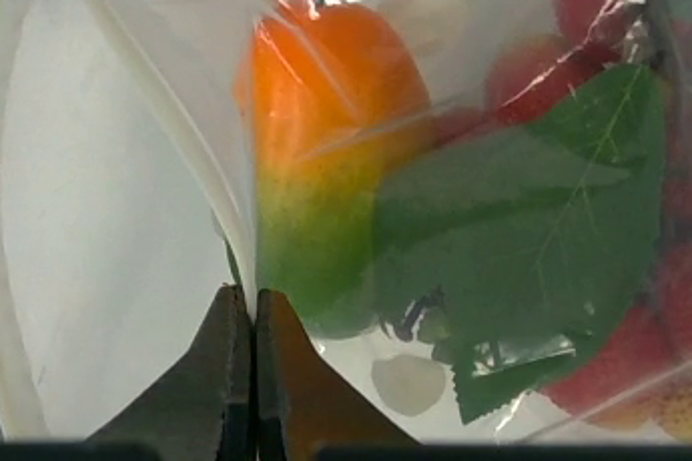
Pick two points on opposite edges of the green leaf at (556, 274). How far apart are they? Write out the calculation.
Physical size ≈ 6.2 cm
Opposite edges: (489, 134), (594, 353)
Size in pixels = √((594 − 489)² + (353 − 134)²) = 243 px
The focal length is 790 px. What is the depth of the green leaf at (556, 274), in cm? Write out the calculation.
Depth = focal length × physical size ÷ size in pixels = 790 × 6.2 ÷ 243 = 20.2 cm
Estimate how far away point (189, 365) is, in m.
0.104
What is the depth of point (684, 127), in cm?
21.9
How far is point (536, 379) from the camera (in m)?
0.200
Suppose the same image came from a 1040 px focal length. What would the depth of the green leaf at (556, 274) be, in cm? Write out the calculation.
Depth = focal length × physical size ÷ size in pixels = 1040 × 6.2 ÷ 243 = 26.5 cm
